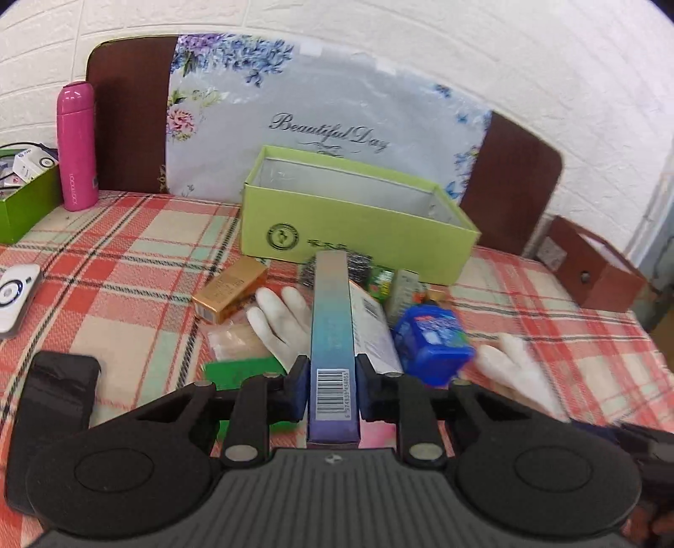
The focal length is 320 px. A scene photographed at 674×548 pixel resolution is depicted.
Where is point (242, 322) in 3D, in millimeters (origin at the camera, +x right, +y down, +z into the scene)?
(-74, 30, 249)

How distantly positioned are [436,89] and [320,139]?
0.181 metres

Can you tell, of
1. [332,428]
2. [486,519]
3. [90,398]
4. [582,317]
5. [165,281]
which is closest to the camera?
[486,519]

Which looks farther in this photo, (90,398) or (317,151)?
(317,151)

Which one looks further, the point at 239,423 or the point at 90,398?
the point at 90,398

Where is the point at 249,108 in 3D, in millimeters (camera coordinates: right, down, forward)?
(-109, -231, 354)

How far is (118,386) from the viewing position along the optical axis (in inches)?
7.27

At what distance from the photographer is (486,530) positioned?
36mm

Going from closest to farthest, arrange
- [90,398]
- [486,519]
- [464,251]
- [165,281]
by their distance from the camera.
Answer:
[486,519] < [90,398] < [165,281] < [464,251]

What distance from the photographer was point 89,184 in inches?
13.04

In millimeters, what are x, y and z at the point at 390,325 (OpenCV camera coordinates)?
(52, 36, 283)

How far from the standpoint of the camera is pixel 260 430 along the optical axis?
2.74 inches

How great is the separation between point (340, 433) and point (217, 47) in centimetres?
43.2

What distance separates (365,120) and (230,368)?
13.82 inches

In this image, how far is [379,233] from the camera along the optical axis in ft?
1.059

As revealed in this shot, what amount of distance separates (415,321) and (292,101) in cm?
31.3

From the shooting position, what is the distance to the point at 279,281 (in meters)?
0.317

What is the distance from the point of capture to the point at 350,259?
12.25 inches

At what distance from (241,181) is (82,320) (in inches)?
11.54

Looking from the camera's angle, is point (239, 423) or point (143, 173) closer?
point (239, 423)

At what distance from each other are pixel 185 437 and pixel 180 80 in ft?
1.396

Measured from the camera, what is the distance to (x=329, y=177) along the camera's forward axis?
424 mm

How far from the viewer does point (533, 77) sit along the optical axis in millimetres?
352
